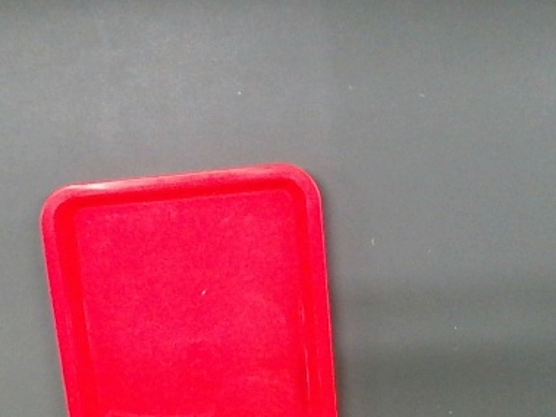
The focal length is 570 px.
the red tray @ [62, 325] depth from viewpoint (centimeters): 54.0
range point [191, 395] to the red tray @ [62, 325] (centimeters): 14.9
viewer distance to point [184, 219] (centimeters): 55.1
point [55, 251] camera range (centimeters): 53.1
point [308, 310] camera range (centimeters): 55.2
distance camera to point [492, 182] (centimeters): 55.0
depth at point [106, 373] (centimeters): 56.3
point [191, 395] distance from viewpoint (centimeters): 56.6
